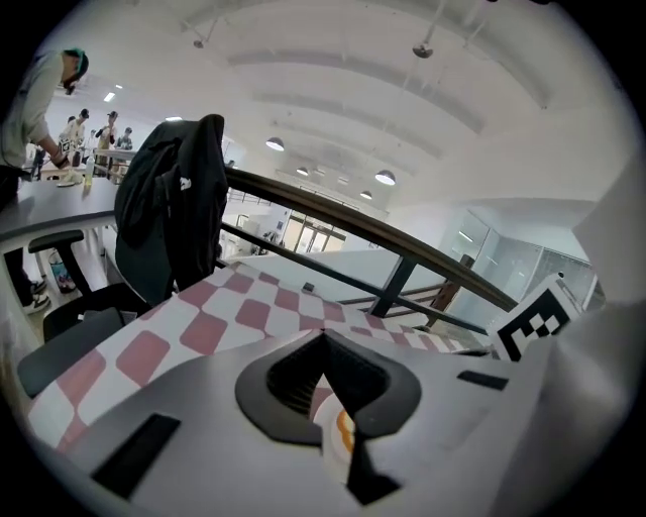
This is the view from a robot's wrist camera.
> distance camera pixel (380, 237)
46.8 centimetres
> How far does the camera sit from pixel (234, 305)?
28.9 centimetres
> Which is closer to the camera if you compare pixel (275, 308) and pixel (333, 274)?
pixel (275, 308)
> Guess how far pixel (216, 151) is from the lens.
28.5 centimetres
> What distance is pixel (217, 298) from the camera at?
28.3 centimetres
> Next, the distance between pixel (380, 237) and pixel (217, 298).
47.5 centimetres
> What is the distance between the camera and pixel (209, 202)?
29.2 centimetres
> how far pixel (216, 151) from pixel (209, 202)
13.4 centimetres
